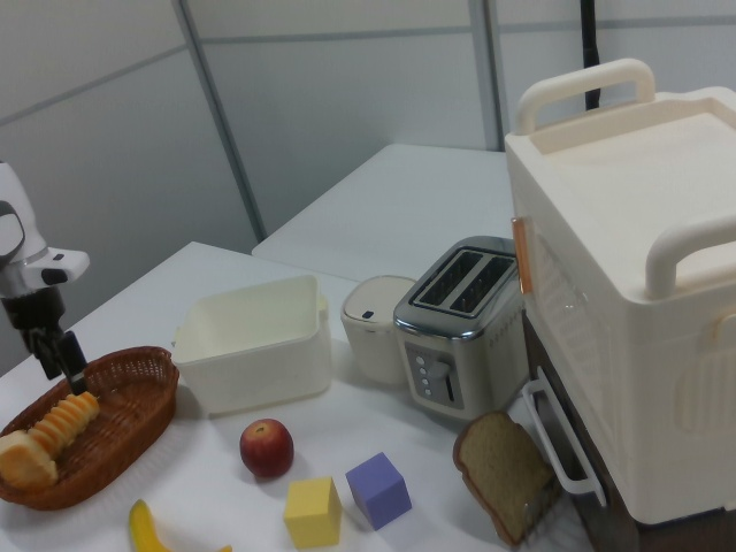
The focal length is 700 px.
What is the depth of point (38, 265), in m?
0.946
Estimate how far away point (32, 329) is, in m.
0.978
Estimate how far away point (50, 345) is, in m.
0.998
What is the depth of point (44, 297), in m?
0.975
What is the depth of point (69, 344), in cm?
97.9
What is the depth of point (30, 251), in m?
0.946
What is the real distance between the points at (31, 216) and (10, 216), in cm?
6.5
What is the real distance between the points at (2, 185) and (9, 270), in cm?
11.4
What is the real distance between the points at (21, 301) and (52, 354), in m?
0.089
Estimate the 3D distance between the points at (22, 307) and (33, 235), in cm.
10.2
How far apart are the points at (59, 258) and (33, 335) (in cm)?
13.4
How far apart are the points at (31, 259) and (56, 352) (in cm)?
14.8
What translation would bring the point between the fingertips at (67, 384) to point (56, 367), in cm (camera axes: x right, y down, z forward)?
-2.8, -2.3, 2.7
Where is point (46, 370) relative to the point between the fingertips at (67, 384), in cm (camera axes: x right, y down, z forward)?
-3.9, -1.9, 1.5
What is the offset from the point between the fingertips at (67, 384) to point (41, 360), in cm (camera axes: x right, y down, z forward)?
-4.3, -3.6, 0.9
